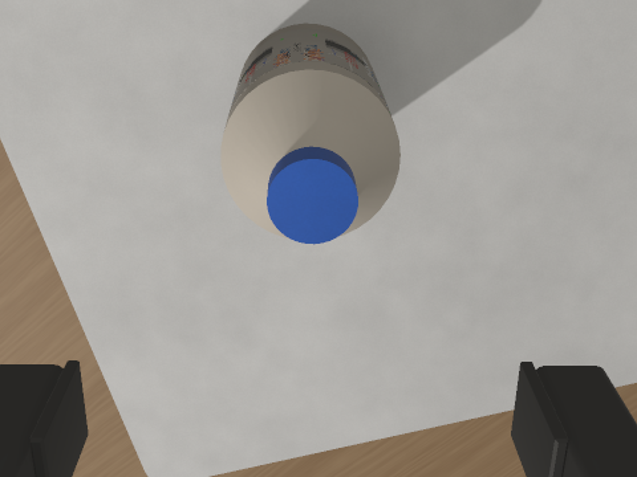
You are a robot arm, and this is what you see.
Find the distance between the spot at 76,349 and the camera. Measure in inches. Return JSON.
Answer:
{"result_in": 18.0}
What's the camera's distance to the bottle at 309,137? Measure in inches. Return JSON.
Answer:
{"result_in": 10.9}
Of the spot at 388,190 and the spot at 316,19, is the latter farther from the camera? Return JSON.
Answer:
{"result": true}
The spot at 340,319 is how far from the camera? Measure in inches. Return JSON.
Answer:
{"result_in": 17.8}
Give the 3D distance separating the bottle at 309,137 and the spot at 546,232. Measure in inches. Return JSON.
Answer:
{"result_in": 7.9}
